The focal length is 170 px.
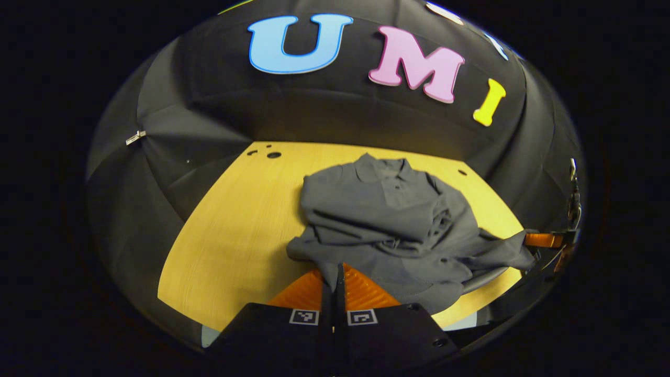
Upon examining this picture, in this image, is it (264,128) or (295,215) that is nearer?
(295,215)

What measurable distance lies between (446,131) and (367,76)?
17.20 inches

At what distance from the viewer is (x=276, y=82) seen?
0.413m

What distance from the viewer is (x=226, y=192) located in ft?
1.204

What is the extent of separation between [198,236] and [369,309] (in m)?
0.347

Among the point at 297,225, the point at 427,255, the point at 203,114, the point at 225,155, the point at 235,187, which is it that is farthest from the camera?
the point at 225,155

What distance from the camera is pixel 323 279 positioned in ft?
0.369

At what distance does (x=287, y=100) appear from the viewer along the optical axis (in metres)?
0.485

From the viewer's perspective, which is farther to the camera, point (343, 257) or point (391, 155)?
point (391, 155)

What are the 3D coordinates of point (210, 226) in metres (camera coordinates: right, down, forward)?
(-0.259, 0.083, 0.273)

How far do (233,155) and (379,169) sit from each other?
24.34 inches

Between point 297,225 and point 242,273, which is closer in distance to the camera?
point 242,273

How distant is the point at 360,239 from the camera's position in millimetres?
262

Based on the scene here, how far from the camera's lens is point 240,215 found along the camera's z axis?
1.032 ft

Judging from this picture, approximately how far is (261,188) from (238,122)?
39.2 cm

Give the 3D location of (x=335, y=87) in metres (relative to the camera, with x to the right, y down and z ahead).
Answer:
(0.005, -0.388, 0.452)

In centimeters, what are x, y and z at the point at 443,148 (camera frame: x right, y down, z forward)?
(52.6, -23.8, 65.9)

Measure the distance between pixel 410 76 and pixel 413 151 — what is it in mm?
397

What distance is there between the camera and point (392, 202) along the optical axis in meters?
0.431

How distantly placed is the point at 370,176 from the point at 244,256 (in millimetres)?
428

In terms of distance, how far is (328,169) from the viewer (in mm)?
488

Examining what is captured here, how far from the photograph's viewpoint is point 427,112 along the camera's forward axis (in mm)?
509

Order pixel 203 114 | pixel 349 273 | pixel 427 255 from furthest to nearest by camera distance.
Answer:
pixel 203 114 → pixel 427 255 → pixel 349 273
